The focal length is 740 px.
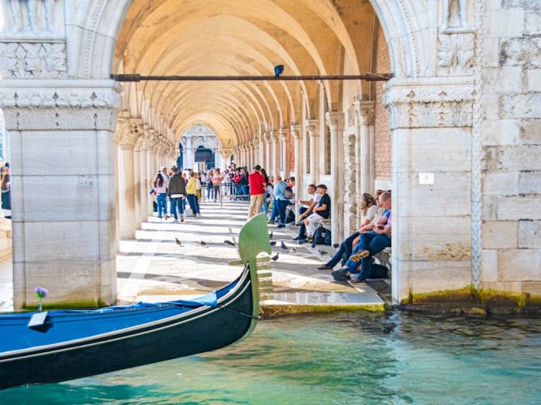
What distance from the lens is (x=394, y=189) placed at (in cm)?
828

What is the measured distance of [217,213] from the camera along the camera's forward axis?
76.1 feet

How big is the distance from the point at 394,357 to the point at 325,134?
9.53 meters

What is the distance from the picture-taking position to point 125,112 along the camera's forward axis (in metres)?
14.6

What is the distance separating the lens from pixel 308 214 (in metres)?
14.2

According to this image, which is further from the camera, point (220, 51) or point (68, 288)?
point (220, 51)

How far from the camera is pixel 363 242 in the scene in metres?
9.47

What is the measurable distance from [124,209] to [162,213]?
7.33 m

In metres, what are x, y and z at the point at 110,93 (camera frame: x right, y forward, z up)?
(-1.68, 7.80, 1.15)

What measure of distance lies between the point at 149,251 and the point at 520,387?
8.23 m

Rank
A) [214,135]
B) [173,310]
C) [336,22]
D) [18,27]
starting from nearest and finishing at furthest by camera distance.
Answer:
[173,310] < [18,27] < [336,22] < [214,135]

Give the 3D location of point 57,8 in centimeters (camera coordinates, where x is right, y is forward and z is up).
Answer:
(-220, 765, 201)

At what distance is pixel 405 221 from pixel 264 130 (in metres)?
18.9

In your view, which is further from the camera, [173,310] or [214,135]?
[214,135]

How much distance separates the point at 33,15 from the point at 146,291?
3340mm

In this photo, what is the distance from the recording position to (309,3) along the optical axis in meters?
11.6

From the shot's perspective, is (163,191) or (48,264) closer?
(48,264)

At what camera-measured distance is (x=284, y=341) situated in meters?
7.05

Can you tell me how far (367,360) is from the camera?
21.1ft

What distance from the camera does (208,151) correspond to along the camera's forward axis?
5978 centimetres

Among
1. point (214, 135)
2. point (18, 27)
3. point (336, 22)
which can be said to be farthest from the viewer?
point (214, 135)

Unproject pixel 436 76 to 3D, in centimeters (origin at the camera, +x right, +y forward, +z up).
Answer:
(178, 803, 136)

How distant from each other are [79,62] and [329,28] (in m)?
6.25
